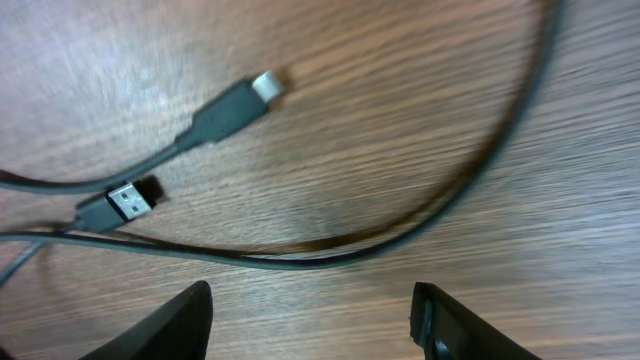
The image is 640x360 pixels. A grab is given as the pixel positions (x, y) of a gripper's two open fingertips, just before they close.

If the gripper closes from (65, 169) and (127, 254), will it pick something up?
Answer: Yes

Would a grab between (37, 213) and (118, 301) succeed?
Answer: No

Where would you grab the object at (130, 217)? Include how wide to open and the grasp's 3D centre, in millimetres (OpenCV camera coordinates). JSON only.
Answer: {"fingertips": [[85, 162], [144, 248]], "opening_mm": 40, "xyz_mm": [-79, 11, 126]}

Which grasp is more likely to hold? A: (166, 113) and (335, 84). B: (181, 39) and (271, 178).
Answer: B

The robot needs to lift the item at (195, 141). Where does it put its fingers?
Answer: [[189, 69], [253, 161]]

